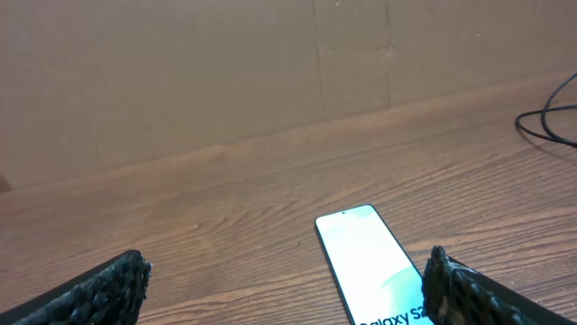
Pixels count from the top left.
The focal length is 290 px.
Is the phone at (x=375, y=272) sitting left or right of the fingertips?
right
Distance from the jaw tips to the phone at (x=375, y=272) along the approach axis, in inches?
5.2
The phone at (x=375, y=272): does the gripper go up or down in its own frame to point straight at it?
down
